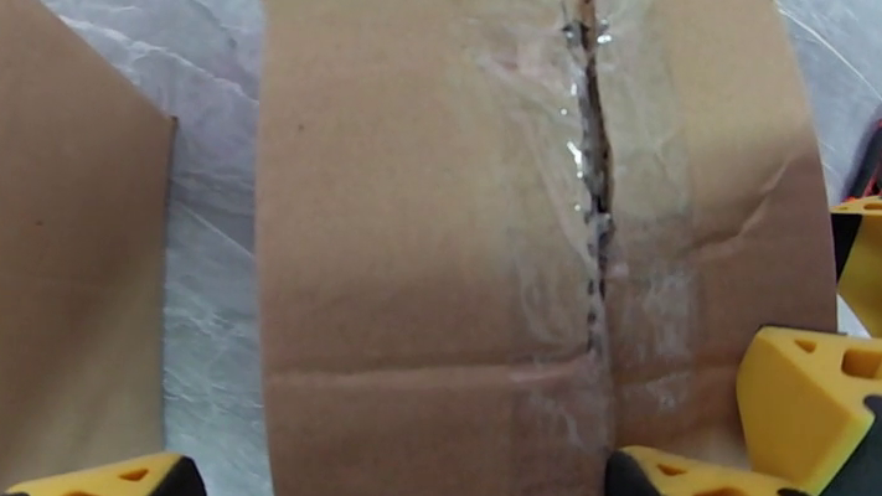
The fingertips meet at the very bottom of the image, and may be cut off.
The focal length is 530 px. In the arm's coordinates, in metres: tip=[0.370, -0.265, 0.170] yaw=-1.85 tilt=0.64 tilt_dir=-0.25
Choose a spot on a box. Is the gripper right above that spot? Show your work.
Box: at (540, 190)
Spot straight below the gripper: (418, 478)
Gap right in the image ≈ 0.024 m
Gap up in the image ≈ 0.056 m
Image right, in the arm's axes = (cos(yaw), sin(yaw)) = (cos(-1.85), sin(-1.85)) = (-0.276, -0.961)
Image up, in the arm's axes = (-sin(yaw), cos(yaw)) = (0.961, -0.276)
Move = gap right × image right + gap up × image up = 0.024 × (-0.276, -0.961) + 0.056 × (0.961, -0.276) = (0.047, -0.039) m
Target = tip + move = (0.370, -0.265) + (0.047, -0.039) = (0.417, -0.304) m
Distance to move = √(0.047² + (-0.039)²) = 0.061 m
Lined up (within 0.02 m)? 0.061 ≥ 0.02, so no
